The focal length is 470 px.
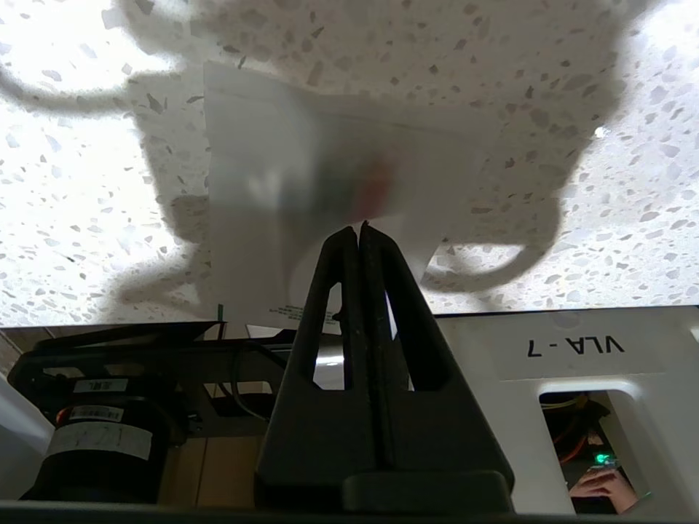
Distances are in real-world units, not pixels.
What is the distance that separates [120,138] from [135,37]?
0.090ft

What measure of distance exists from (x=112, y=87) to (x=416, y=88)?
0.070 meters

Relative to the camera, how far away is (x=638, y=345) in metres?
0.309

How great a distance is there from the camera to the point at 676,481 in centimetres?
26.1

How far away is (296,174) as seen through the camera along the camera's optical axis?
4.76 inches

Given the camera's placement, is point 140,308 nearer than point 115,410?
Yes

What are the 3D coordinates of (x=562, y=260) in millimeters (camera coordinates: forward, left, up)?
(156, -68, 1)

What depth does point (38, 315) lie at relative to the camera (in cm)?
16.9

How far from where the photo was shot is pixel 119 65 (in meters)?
0.102

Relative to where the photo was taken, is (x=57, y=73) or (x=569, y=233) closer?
(x=57, y=73)

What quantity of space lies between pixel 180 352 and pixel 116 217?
211 mm

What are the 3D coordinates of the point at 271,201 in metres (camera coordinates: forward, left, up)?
(0.127, 0.021, 0.017)

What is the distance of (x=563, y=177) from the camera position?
0.131 metres

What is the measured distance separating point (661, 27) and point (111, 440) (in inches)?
14.27

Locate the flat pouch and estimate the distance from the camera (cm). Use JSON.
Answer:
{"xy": [319, 183], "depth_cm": 12.4}

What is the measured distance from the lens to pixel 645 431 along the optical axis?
28.5 centimetres

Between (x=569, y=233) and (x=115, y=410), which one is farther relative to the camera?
(x=115, y=410)

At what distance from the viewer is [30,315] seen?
169 millimetres
